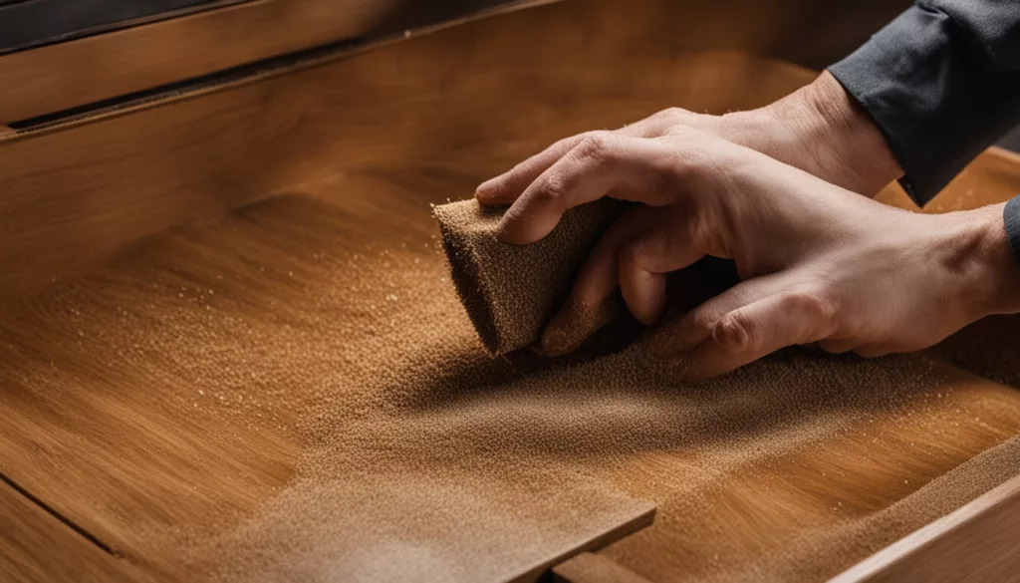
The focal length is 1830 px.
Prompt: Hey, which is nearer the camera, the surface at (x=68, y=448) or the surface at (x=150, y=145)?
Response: The surface at (x=68, y=448)

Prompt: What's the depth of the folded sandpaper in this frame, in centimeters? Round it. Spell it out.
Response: Seventy-seven centimetres

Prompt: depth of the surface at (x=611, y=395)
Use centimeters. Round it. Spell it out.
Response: Seventy-seven centimetres

